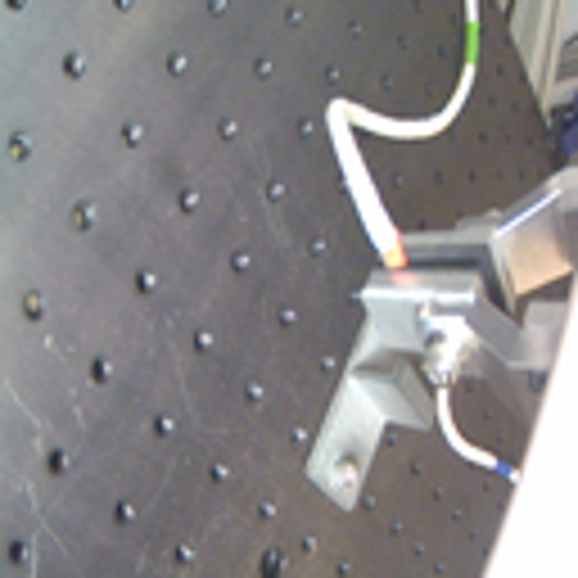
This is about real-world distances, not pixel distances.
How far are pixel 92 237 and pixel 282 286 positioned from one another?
0.069 m

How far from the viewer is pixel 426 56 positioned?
227 mm

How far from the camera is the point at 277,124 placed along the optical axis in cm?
17.0

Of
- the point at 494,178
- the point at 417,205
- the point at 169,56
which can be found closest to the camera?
the point at 169,56

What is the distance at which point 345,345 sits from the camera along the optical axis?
0.623 feet

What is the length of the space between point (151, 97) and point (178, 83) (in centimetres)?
1.0

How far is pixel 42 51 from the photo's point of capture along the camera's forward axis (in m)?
0.120

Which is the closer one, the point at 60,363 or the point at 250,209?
the point at 60,363

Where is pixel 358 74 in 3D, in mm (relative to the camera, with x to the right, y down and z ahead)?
(32, -69, 196)

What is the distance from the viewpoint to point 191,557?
0.149 metres

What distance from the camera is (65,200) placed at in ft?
0.411

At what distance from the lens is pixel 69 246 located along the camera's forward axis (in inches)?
4.97

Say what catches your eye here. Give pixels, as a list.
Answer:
- cable (349, 160)

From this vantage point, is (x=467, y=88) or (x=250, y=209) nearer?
(x=250, y=209)

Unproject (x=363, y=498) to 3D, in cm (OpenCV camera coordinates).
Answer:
(3.4, 6.9, 19.7)

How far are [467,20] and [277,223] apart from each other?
0.535 ft

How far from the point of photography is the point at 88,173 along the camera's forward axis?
129 millimetres

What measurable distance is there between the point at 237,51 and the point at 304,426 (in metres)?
0.107
